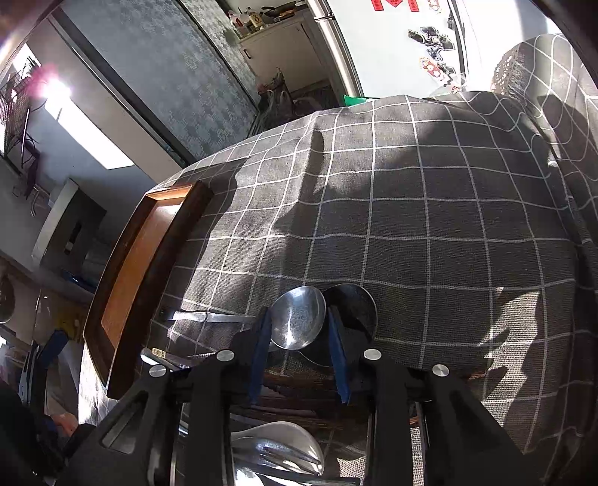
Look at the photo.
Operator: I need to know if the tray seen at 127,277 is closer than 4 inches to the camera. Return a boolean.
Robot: false
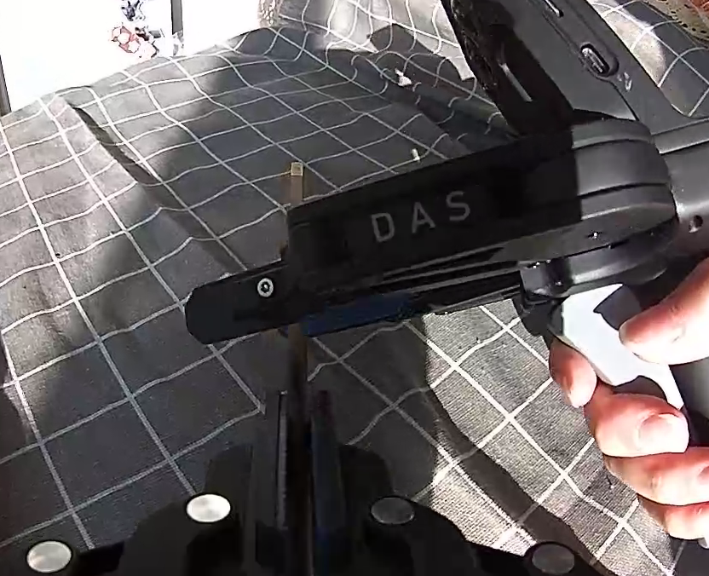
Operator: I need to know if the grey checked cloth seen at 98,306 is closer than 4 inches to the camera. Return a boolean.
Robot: false
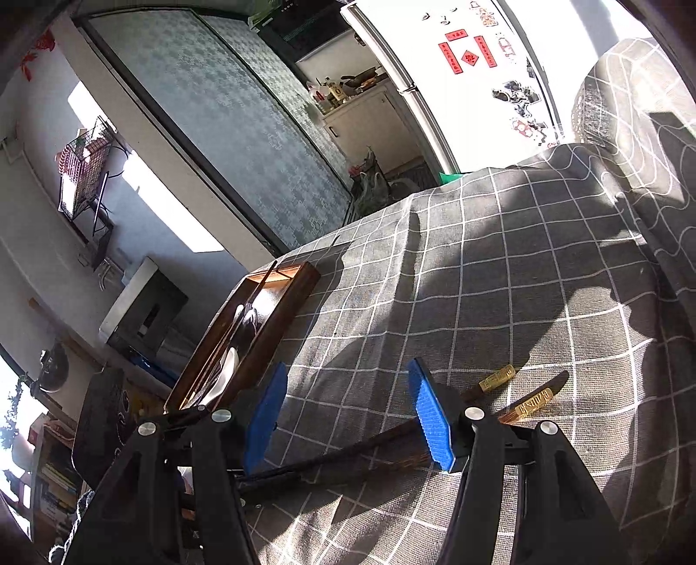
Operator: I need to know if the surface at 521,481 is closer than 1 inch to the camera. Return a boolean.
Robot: false
